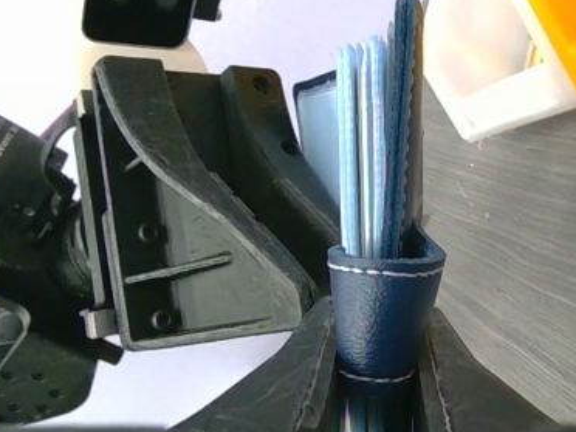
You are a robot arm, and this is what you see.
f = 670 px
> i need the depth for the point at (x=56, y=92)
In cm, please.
71.8 centimeters.
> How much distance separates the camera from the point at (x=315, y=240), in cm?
21.1 centimeters.
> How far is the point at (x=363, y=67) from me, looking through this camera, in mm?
118 millimeters.
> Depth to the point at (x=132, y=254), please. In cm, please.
23.2 centimeters.
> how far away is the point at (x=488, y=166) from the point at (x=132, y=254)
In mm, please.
299 millimeters.
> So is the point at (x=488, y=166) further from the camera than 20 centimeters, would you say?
Yes.
